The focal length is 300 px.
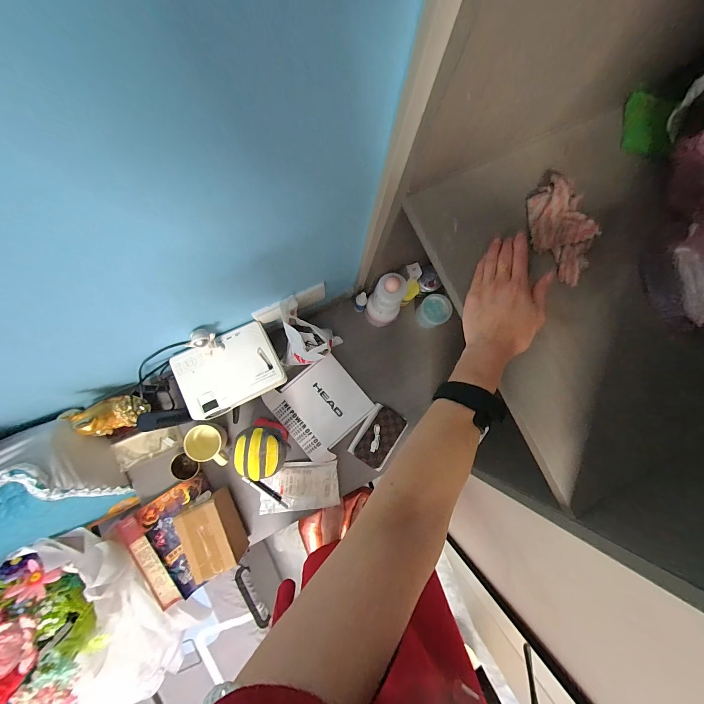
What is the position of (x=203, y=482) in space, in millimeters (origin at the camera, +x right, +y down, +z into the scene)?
(-374, 329, 752)

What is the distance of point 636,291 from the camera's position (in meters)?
0.409

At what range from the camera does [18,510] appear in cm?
55.2

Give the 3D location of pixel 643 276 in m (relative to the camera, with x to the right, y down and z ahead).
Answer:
(0.389, -0.101, 0.399)

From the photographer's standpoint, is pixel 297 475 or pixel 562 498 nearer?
pixel 562 498

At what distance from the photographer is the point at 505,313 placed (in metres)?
0.337

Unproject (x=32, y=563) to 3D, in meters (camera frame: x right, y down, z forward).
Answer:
(-0.733, 0.485, 0.686)

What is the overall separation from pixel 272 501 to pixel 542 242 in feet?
2.593

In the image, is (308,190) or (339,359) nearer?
(308,190)

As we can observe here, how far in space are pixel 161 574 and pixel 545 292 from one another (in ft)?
3.320

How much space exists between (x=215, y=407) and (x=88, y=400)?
350 mm

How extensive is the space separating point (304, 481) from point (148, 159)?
2.363ft

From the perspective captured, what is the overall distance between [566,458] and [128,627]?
112.6cm

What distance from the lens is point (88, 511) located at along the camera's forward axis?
71.4cm

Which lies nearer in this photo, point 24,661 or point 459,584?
point 24,661

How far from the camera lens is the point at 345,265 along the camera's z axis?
78.2 cm

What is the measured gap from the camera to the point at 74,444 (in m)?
0.612

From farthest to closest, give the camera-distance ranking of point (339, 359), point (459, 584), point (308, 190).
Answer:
point (459, 584) → point (339, 359) → point (308, 190)

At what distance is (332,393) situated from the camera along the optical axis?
76.1 centimetres

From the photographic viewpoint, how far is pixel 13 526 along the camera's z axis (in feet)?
1.884

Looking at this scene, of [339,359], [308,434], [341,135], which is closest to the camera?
[341,135]

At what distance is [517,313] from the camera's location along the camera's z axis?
334 millimetres

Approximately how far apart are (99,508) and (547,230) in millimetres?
1086
